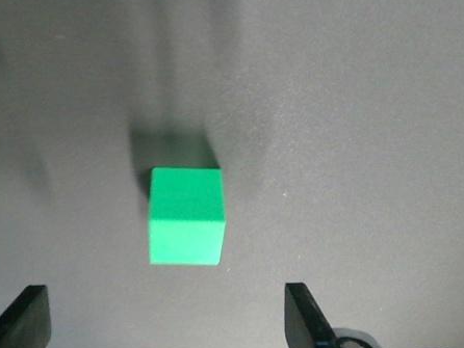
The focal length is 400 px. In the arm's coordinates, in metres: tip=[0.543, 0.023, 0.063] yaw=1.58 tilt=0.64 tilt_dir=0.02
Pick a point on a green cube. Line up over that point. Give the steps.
Green cube: at (187, 215)
Where the gripper would land: (170, 241)
Offset right in the picture: about 0.009 m
Offset up in the picture: about 0.014 m
Picture right, in the arm's axes = (cos(yaw), sin(yaw)) = (cos(1.58), sin(1.58)) = (-0.009, 1.000)
Picture up, in the arm's axes = (-sin(yaw), cos(yaw)) = (-1.000, -0.009)
Move = offset right * picture right + offset up * picture up = 0.009 * (-0.009, 1.000) + 0.014 * (-1.000, -0.009) = (-0.014, 0.009) m
Goal = tip + move = (0.543, 0.023) + (-0.014, 0.009) = (0.529, 0.032) m
Distance to move = sqrt((-0.014)^2 + 0.009^2) = 0.017 m
Lined up before moving (within 0.02 m)? 0.017 < 0.02, so yes
